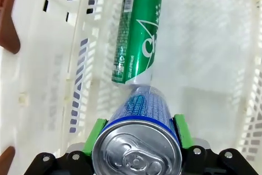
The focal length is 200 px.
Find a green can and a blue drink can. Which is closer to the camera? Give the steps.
Green can: at (137, 36), depth ≈ 23.3 cm
Blue drink can: at (137, 149), depth ≈ 10.8 cm
Depths: 10.8 < 23.3
Closer to the camera: blue drink can
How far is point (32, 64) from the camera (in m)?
0.134
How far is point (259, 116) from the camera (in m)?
0.222
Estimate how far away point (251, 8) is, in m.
0.267
